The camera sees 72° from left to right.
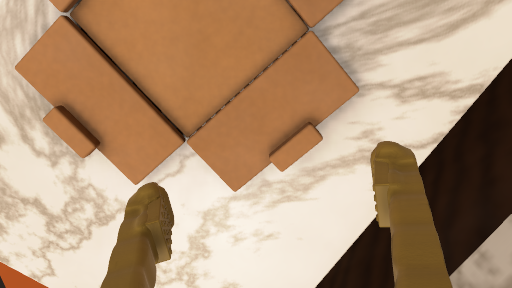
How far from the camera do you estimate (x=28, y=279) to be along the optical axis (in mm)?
1322

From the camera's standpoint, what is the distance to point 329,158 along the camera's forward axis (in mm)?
250

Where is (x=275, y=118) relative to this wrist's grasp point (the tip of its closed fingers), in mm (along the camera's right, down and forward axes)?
(7, -37, 60)

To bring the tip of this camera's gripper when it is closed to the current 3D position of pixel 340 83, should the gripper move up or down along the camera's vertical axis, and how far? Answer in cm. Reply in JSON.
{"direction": "up", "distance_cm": 5.9}

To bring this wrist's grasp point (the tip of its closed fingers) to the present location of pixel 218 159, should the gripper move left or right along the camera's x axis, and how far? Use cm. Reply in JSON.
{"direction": "left", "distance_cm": 3.2}

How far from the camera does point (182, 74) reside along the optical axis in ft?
0.769

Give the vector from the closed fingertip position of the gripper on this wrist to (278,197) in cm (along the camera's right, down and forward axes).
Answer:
(1.0, 1.9, 8.8)

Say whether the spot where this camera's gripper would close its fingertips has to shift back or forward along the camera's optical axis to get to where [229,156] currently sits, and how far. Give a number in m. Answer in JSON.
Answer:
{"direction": "forward", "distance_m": 0.068}

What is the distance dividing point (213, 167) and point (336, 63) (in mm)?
106

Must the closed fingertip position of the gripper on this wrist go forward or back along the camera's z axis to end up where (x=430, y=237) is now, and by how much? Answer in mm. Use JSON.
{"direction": "back", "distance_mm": 78}

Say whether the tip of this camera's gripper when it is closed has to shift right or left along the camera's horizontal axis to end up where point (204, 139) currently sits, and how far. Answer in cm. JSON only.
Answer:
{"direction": "left", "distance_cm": 4.1}

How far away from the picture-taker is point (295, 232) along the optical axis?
0.268 meters

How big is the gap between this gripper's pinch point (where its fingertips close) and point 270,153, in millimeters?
64

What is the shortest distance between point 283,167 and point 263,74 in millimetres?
61

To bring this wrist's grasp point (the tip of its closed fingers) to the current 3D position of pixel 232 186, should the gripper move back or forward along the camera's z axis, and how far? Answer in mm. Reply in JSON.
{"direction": "forward", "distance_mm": 74}

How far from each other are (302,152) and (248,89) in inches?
2.11

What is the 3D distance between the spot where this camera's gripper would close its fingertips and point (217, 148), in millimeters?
76

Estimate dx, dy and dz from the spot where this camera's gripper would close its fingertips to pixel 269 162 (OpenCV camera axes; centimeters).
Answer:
(0.3, -0.8, 6.9)

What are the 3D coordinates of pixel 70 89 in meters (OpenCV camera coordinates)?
(-0.122, -0.036, 0.231)

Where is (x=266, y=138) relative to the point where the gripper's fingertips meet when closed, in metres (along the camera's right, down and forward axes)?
(0.001, -0.024, 0.064)
